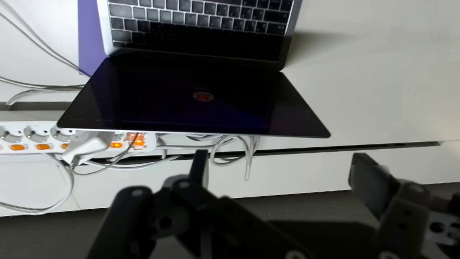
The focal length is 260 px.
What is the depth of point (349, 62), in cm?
50.3
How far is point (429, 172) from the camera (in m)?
0.763
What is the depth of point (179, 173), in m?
0.619
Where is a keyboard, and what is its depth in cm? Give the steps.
Position in the image: (227, 28)
Edge pixels: (111, 30), (285, 30)
Span in the image = 285 - 111 = 174 px
Actual span ≈ 27.6 cm
Depth = focal length · actual span / span in the image = 260 · 27.6 / 174 = 41.2 cm
